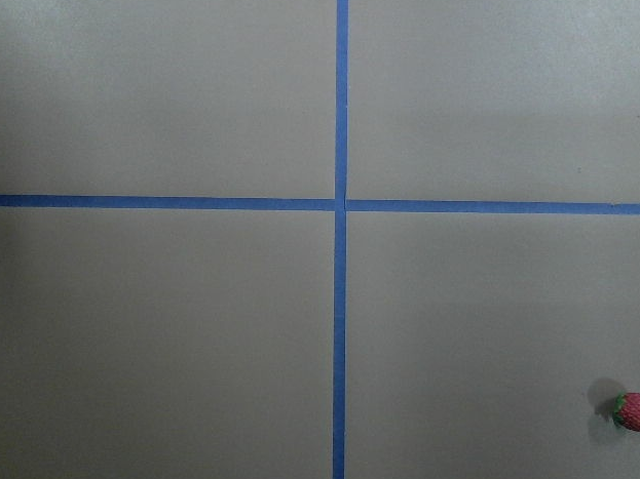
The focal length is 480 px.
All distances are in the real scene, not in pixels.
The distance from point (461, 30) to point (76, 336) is 16.3 inches.
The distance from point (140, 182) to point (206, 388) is 7.1 inches.
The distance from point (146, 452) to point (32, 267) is 7.1 inches.
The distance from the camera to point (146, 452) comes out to 15.4 inches.
